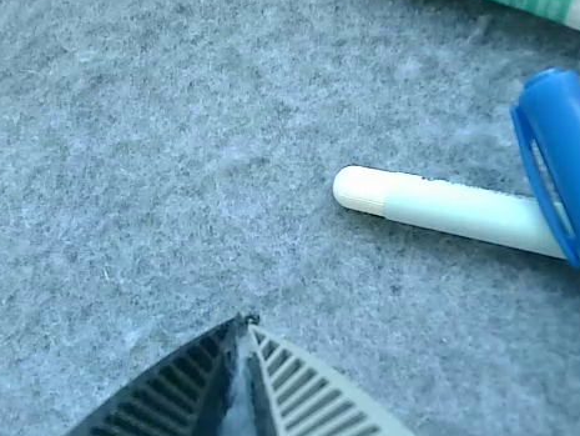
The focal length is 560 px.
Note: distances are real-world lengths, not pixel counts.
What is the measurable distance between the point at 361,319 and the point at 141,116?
9.5cm

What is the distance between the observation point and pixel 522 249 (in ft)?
0.452

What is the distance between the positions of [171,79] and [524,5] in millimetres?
102

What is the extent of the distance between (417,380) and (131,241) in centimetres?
9.2

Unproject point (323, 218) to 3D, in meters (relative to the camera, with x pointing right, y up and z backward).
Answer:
(0.009, 0.000, -0.155)

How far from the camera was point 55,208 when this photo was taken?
183 mm

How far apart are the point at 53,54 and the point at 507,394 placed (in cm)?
17.9

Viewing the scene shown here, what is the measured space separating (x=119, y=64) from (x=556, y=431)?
0.165 meters

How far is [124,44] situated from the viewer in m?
0.190

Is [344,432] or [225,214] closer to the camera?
[344,432]

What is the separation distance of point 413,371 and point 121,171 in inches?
4.21

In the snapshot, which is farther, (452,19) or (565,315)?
(452,19)

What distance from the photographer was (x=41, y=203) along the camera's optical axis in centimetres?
18.6

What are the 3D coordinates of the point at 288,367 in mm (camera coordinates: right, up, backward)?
(0, -31, -114)

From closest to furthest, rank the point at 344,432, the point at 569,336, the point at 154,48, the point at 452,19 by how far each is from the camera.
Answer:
1. the point at 344,432
2. the point at 569,336
3. the point at 452,19
4. the point at 154,48

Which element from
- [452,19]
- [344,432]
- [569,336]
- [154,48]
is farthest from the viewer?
[154,48]

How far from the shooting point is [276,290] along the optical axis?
154mm

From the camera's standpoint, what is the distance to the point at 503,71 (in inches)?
5.90

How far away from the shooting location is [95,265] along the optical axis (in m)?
0.173

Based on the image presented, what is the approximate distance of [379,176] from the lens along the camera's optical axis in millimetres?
144

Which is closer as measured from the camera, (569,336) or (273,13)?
(569,336)

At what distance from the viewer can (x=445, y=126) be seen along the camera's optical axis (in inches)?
5.94

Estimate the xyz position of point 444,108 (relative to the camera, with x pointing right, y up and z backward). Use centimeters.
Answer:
(4.0, 2.9, -15.2)
